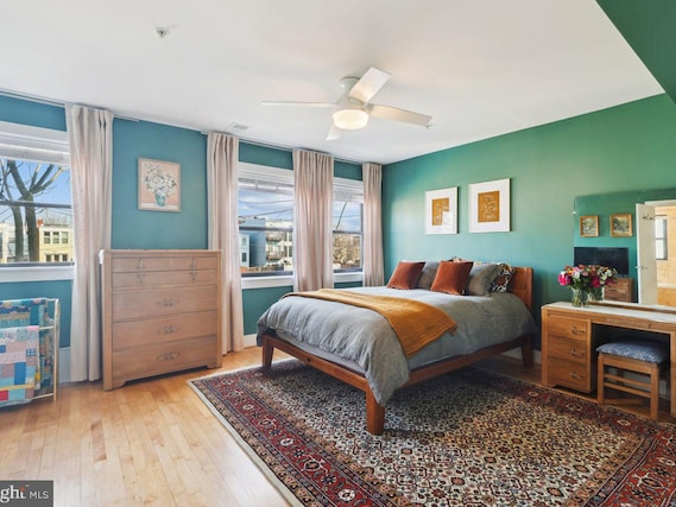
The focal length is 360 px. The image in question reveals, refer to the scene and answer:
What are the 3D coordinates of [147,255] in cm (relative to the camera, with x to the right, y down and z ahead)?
(-175, 2, 340)

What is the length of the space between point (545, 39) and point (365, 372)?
2411 millimetres

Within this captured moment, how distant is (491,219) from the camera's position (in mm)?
4270

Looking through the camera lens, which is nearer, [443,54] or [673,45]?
[673,45]

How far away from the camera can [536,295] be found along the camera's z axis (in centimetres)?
383

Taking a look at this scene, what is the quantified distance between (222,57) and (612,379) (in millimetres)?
3718

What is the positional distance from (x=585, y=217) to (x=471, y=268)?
1.18 metres

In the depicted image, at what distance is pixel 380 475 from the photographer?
1908 mm

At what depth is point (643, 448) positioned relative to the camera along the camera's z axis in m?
2.08

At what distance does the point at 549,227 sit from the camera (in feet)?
12.3

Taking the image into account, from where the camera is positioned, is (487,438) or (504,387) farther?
(504,387)

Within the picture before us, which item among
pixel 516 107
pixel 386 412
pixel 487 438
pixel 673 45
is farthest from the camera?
pixel 516 107

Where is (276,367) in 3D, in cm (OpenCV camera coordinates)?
(-62, 116, 370)

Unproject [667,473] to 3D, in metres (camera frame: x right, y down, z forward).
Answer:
(1.76, 1.17, 1.85)

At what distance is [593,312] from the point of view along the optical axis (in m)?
2.82

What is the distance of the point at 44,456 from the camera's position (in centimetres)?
218

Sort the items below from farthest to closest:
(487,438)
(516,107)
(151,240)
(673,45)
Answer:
1. (151,240)
2. (516,107)
3. (487,438)
4. (673,45)

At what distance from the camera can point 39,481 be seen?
1961 millimetres

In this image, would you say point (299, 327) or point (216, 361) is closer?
point (299, 327)

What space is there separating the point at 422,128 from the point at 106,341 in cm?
372

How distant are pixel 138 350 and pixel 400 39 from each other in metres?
3.33

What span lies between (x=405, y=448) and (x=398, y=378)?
1.34 feet

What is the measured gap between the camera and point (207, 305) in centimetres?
370
